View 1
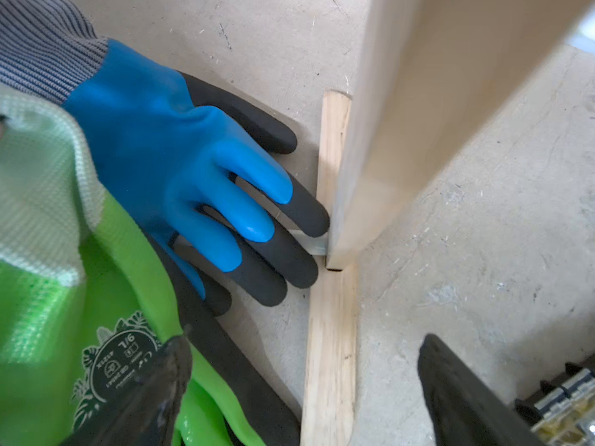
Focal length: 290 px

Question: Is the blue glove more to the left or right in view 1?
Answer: left

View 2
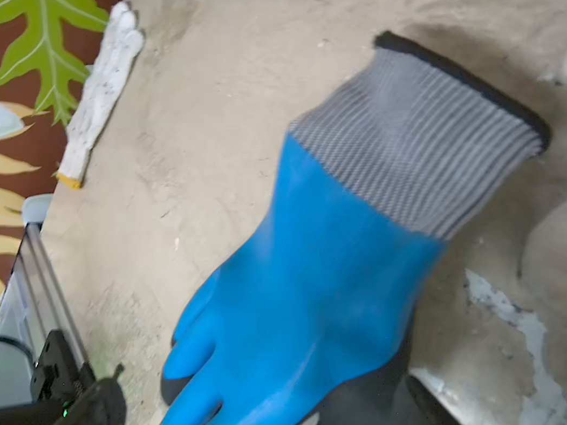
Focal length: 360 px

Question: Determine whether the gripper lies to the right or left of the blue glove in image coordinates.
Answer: left

